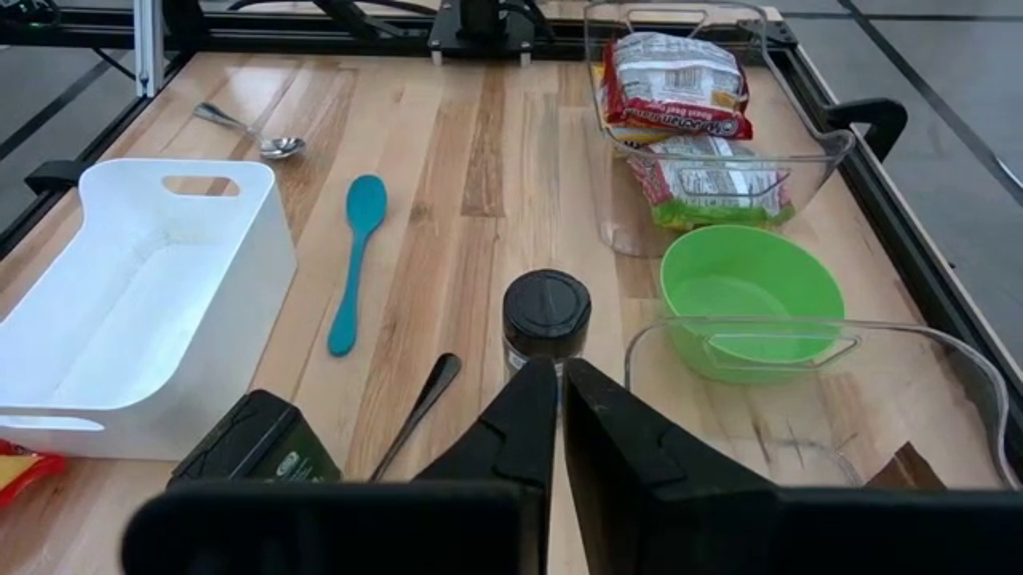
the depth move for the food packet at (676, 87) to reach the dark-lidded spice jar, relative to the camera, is closer
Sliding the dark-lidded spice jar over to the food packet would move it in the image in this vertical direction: up.
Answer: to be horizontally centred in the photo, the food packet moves left.
